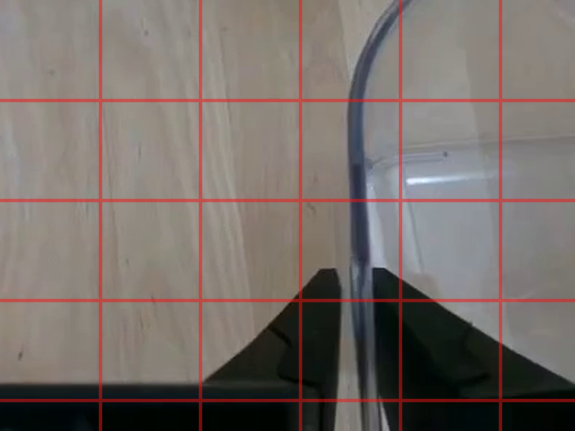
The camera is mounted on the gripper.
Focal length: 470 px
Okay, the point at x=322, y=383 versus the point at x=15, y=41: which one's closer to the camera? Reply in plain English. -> The point at x=322, y=383 is nearer.
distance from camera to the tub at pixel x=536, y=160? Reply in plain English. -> Approximately 17 centimetres.
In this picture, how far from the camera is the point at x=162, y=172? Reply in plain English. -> That's 18 centimetres.
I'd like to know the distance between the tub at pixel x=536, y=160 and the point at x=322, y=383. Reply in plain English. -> They're about 15 centimetres apart.
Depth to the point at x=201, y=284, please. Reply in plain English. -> 18 centimetres, roughly.
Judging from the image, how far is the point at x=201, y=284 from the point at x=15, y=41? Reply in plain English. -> About 12 centimetres.
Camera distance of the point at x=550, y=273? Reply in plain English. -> 17 centimetres or so.
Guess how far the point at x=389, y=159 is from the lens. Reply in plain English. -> 17 centimetres, roughly.
